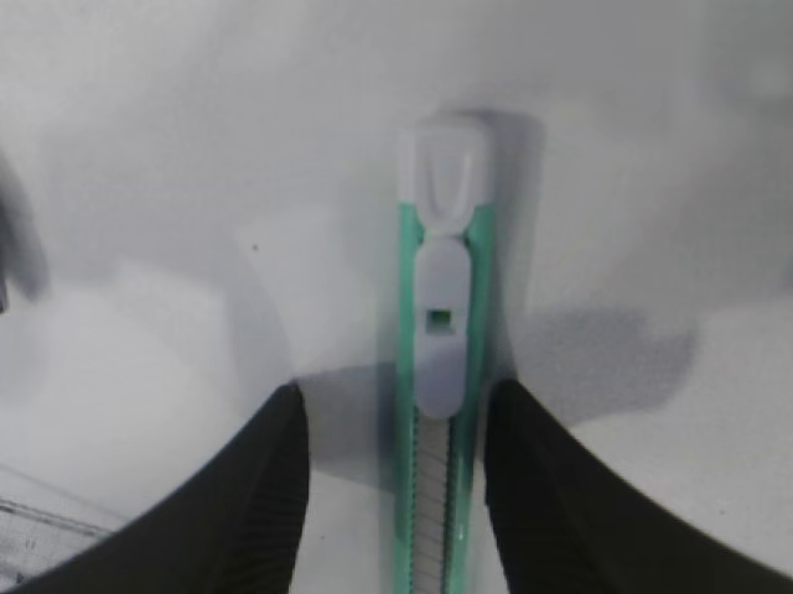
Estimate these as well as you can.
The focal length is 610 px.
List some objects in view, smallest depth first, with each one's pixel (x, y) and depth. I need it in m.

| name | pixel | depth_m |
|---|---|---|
| green utility knife | [446, 162] | 0.091 |
| clear plastic ruler | [32, 541] | 0.135 |

